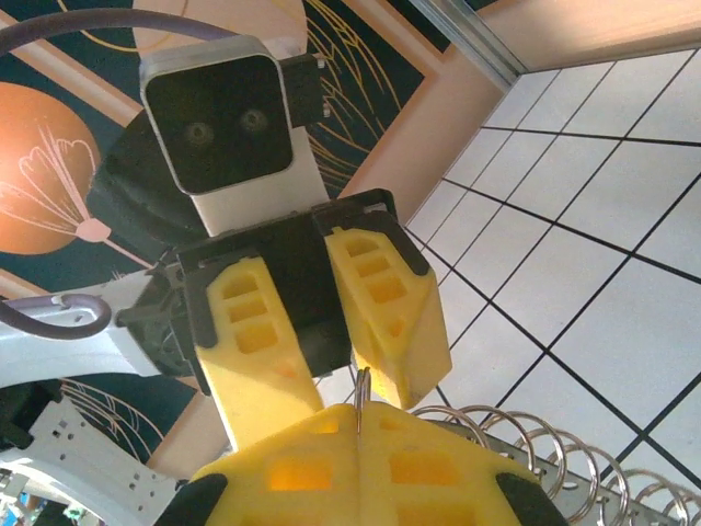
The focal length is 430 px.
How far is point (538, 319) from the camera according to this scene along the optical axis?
1.245 feet

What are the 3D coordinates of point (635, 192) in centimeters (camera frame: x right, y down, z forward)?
(24.3, -6.4, 36.5)

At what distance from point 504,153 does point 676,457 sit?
17.03 inches

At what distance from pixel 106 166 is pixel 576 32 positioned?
0.572 meters

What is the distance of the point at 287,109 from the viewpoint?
5.88 inches

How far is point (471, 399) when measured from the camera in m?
0.394

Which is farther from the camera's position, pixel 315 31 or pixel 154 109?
pixel 315 31

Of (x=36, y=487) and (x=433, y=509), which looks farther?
(x=36, y=487)

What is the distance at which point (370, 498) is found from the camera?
5.8cm

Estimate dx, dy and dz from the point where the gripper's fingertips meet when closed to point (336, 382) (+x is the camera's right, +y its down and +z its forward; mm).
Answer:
(-21, 132, 533)

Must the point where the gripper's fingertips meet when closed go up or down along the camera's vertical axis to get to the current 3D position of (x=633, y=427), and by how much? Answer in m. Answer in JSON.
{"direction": "down", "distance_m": 0.066}

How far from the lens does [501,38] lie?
67.0cm

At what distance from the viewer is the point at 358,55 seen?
2.244ft

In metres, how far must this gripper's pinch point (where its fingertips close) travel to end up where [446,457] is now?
0.028

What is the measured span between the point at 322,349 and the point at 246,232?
2.22 inches

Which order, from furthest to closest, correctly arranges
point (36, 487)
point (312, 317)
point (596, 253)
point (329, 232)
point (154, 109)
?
point (36, 487) → point (596, 253) → point (312, 317) → point (329, 232) → point (154, 109)

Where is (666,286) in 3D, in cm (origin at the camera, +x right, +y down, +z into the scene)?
(22.1, 1.3, 29.9)

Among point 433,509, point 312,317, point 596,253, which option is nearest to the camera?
point 433,509

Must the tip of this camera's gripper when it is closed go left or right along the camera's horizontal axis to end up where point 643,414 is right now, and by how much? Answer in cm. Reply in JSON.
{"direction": "right", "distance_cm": 18.1}

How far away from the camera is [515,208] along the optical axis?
0.498 meters

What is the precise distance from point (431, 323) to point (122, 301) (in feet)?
0.789

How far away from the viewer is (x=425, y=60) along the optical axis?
2.301ft

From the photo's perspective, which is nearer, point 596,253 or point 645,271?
point 645,271

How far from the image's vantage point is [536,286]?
0.403 meters

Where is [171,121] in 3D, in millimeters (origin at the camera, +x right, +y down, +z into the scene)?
(-56, -46, 135)

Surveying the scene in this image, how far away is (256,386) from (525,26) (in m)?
0.669

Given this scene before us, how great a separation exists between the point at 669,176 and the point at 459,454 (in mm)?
381
